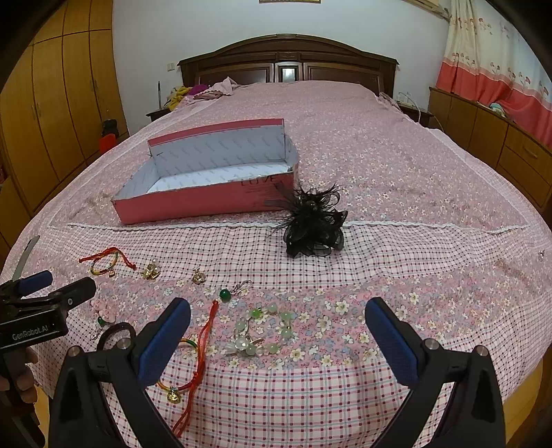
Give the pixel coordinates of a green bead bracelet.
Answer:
(264, 333)

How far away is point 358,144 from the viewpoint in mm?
426

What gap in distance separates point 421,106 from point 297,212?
2.443 metres

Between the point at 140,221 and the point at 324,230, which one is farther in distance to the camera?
the point at 140,221

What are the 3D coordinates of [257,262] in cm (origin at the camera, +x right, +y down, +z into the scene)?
(-1.9, 2.4, 21.0)

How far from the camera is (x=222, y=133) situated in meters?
0.342

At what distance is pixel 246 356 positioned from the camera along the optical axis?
14.2 centimetres

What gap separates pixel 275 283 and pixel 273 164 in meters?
0.253

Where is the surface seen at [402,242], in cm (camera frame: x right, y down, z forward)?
(14.4, 0.4, 21.4)

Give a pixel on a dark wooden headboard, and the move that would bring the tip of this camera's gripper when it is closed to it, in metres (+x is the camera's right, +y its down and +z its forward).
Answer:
(286, 62), offset (0.090, -1.611, 1.277)

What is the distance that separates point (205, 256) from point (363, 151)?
373 mm

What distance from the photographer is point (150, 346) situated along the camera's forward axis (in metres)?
0.062

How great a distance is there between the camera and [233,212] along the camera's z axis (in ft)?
0.880

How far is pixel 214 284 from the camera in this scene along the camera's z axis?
7.79 inches

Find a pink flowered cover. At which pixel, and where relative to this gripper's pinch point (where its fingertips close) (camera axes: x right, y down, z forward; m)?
[397, 179], offset (0.208, -0.139, 0.187)

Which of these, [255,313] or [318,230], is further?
[318,230]

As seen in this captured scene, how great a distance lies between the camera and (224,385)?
122 millimetres

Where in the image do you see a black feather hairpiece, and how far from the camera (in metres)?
(312,227), 0.207 metres

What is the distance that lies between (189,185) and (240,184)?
150mm

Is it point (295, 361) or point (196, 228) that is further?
point (196, 228)

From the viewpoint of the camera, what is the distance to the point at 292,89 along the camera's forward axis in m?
1.212

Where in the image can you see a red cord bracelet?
(197,352)
